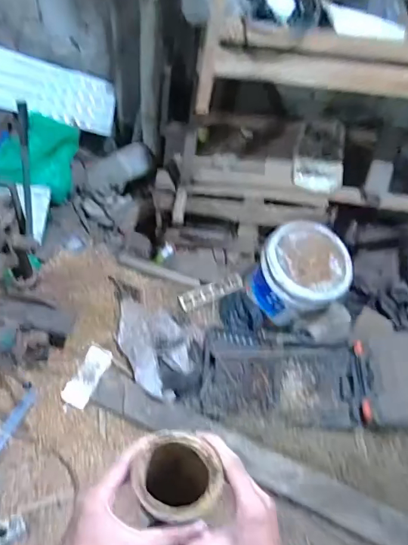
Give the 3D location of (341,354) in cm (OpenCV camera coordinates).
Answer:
(50.4, 31.9, 167.3)

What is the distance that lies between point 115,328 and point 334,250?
2.688ft

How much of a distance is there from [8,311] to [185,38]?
111.8cm

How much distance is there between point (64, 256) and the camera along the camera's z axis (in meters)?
1.746

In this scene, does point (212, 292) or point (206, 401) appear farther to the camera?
point (212, 292)

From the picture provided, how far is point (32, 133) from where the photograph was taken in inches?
64.23

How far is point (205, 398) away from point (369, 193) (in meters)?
0.894

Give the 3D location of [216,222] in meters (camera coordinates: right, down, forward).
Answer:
(0.041, -0.187, 1.811)

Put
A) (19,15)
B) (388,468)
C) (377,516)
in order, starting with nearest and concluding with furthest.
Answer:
1. (377,516)
2. (388,468)
3. (19,15)

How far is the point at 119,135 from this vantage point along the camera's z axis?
197.5 centimetres

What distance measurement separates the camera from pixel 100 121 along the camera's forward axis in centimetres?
191.2

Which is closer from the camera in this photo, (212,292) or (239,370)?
(239,370)

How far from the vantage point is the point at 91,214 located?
1.876 metres

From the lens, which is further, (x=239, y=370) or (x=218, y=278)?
(x=218, y=278)

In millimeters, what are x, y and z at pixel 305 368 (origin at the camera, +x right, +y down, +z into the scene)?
(370, 369, 1653)

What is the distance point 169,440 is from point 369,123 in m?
1.746

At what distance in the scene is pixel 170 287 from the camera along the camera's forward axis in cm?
182.8

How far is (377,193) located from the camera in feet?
5.258

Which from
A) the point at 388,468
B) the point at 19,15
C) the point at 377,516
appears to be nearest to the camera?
the point at 377,516

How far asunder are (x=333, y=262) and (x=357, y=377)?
1.408 feet

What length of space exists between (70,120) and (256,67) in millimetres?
919

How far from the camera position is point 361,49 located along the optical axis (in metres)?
1.206

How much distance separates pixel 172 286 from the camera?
6.023 feet
